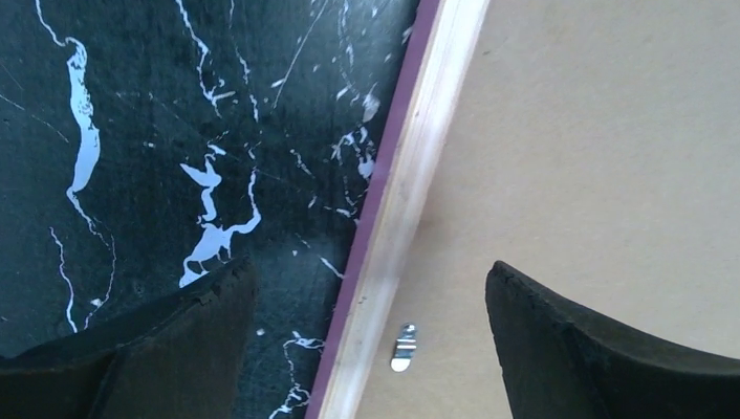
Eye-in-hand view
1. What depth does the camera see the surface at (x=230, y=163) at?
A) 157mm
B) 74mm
A
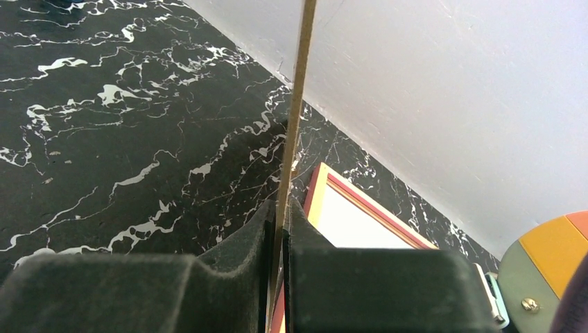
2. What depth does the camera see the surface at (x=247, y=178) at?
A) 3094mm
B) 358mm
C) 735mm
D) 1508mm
B
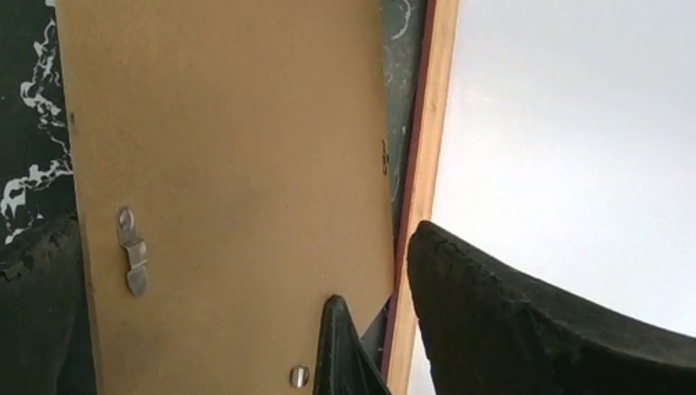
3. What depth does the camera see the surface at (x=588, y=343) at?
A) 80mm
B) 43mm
A
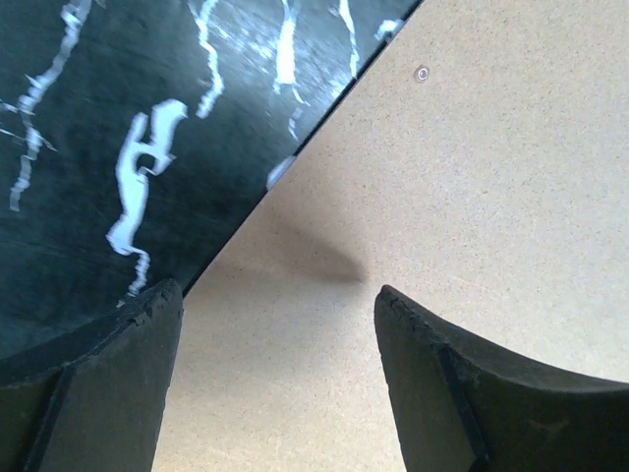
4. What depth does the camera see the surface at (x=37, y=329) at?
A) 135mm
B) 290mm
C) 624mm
A
